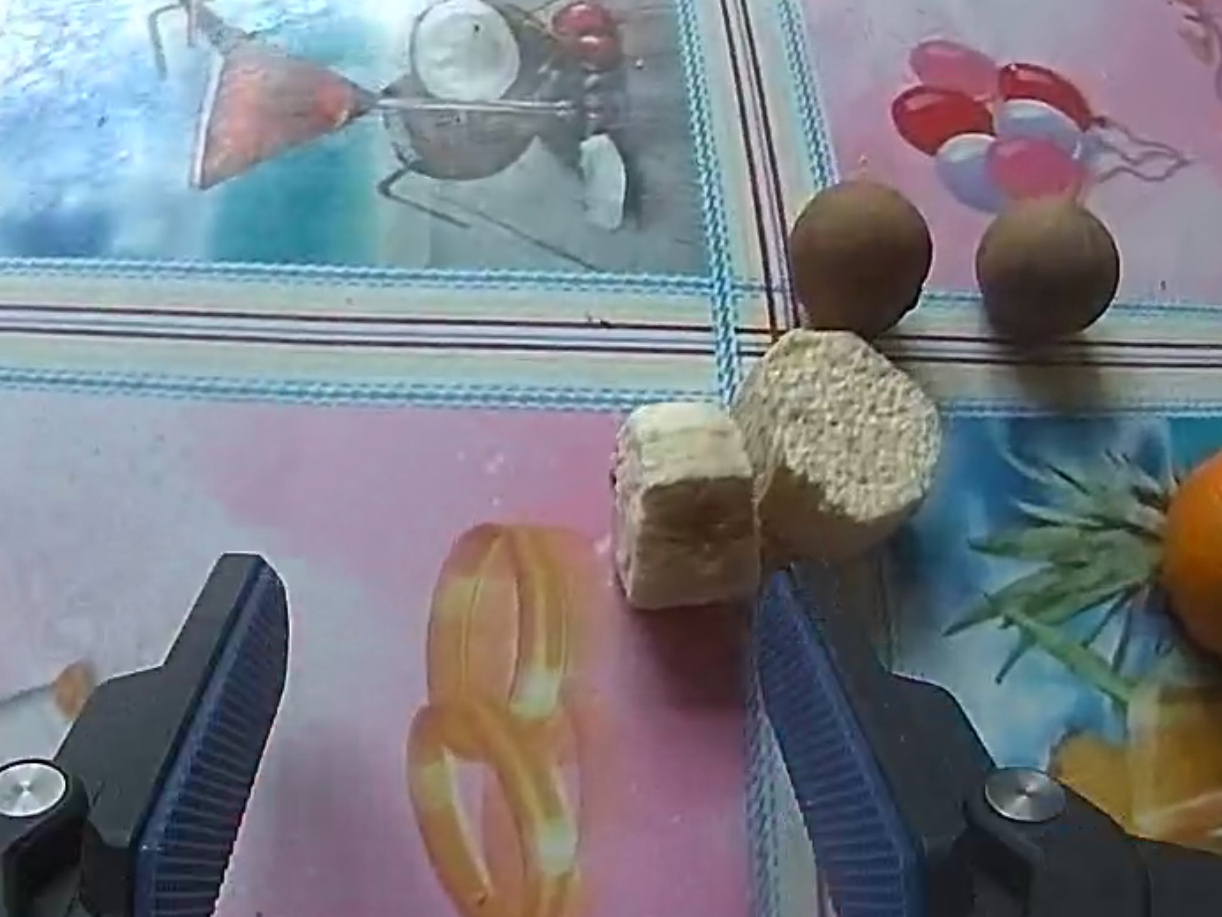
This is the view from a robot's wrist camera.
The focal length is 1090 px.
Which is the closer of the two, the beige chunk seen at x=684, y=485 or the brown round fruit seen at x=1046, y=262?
beige chunk
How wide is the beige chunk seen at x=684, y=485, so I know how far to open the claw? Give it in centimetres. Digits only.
1.7
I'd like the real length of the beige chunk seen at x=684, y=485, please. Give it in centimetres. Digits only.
2.5
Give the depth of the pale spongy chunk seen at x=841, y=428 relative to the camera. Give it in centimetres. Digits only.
13.7
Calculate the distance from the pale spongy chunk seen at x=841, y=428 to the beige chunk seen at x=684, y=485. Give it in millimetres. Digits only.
26
